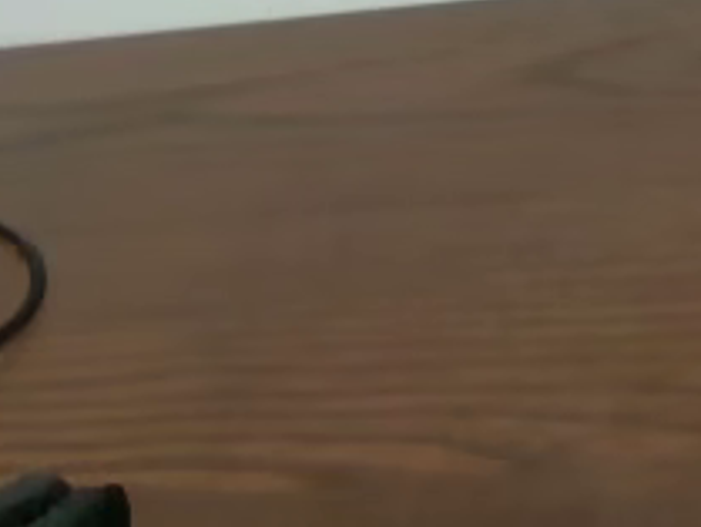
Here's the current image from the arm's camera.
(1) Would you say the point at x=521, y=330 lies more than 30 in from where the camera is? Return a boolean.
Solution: False
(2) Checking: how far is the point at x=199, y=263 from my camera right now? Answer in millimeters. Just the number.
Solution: 455
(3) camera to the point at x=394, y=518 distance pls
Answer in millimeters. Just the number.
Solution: 325
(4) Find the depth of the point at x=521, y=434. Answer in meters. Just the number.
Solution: 0.338
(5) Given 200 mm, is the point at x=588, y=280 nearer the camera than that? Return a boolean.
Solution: False
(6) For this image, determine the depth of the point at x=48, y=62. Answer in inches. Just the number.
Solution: 25.7
